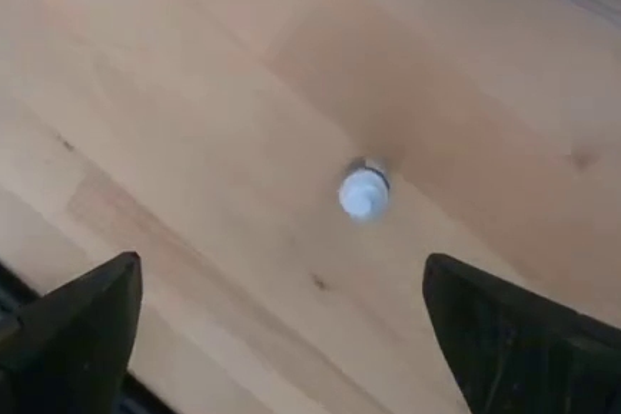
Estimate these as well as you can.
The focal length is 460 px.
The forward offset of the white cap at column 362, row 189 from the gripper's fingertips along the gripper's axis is six centimetres.
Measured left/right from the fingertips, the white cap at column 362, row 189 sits three centimetres right.
